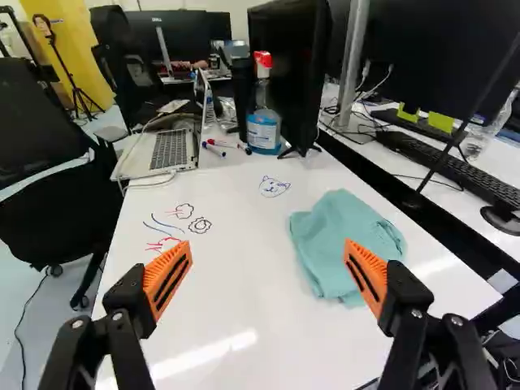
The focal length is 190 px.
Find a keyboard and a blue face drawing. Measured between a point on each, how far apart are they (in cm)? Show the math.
Keyboard: pixel (455, 169), depth ≈ 50.6 cm
Blue face drawing: pixel (273, 187), depth ≈ 50.7 cm
Offset in the image plane ≈ 48.6 cm
Depth offset = 50.7 - 50.6 = 0.1 cm
Distance = sqrt(offset in the image plane^2 + depth offset^2) = sqrt(48.6^2 + 0.1^2) = 48.6 cm
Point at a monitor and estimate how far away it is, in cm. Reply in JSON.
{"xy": [284, 72], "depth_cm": 51.6}
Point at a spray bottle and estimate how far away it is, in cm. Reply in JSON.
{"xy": [263, 114], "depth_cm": 56.9}
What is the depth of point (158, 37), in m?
1.251
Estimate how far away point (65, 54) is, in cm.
252.8
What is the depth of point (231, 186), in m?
0.510
